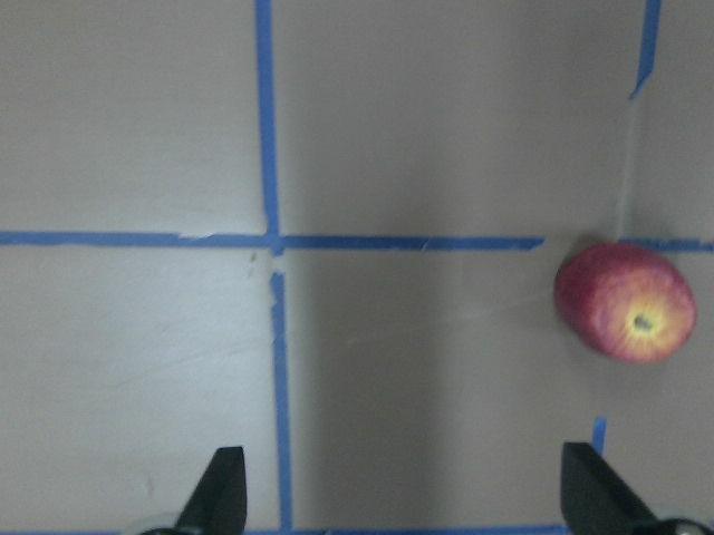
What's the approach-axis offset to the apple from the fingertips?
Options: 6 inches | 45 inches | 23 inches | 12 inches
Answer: 6 inches
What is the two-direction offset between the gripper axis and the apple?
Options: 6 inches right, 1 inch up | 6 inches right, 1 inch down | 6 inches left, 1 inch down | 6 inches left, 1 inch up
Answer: 6 inches right, 1 inch up
